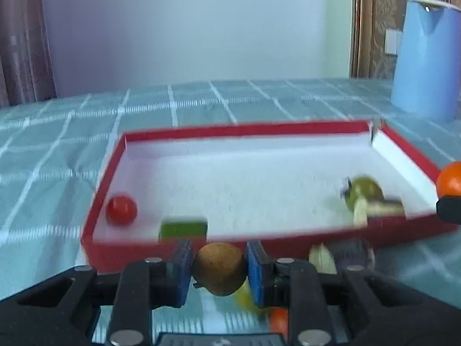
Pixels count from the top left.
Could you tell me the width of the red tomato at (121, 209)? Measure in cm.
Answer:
2.7 centimeters
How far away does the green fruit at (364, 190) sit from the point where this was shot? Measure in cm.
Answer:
25.2 centimeters
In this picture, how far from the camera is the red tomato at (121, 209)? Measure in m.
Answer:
0.250 meters
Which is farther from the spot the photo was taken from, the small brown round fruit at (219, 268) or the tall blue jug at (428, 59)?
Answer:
The tall blue jug
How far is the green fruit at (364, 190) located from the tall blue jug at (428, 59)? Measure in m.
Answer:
0.417 meters
